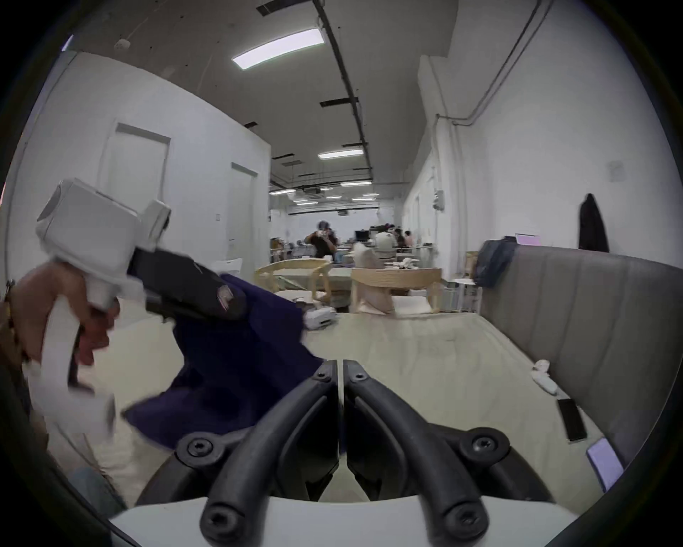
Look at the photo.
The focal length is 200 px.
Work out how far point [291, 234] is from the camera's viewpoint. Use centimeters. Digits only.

763.6

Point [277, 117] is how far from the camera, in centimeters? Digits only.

490.9

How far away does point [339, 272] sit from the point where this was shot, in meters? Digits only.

2.345

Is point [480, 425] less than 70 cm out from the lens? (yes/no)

Yes.

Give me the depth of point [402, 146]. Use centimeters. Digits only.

614.4

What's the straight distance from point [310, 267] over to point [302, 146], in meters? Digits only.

6.944

